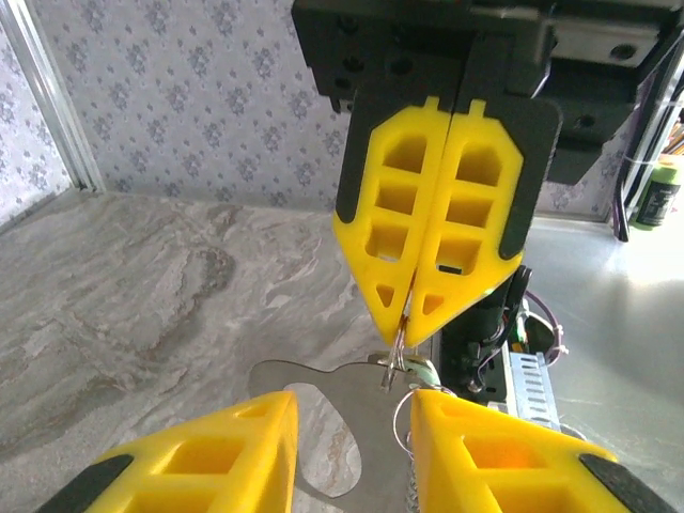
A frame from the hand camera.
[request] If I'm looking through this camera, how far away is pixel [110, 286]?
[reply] Approx. 58.6 centimetres.
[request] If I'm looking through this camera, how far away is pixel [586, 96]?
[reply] Approx. 12.4 centimetres.
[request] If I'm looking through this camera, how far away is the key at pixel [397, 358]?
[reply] Approx. 12.0 centimetres.
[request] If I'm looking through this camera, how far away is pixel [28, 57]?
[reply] Approx. 72.9 centimetres.
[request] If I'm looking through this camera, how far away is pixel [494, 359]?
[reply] Approx. 47.5 centimetres.
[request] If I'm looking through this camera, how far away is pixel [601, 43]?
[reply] Approx. 11.2 centimetres.
